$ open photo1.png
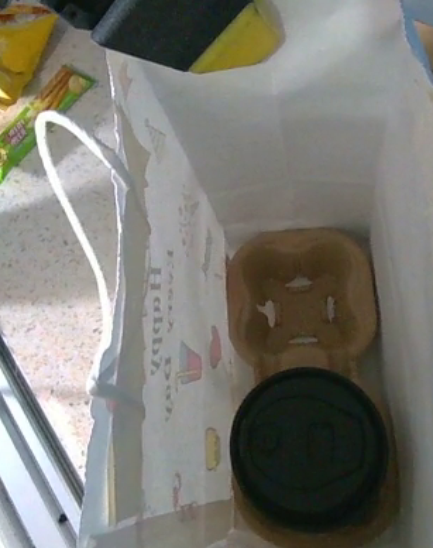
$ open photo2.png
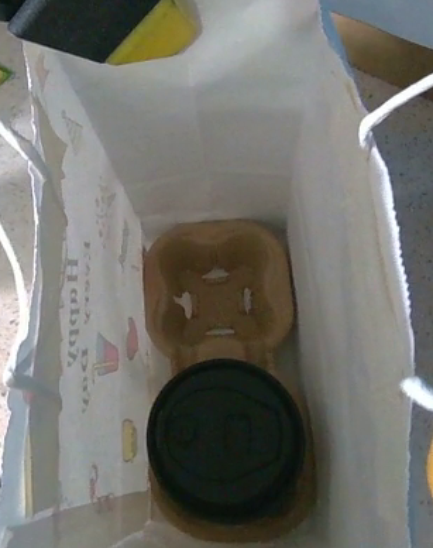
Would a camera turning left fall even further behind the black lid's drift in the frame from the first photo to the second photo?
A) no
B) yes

A) no

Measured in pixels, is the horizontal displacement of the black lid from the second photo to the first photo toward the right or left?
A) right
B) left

A) right

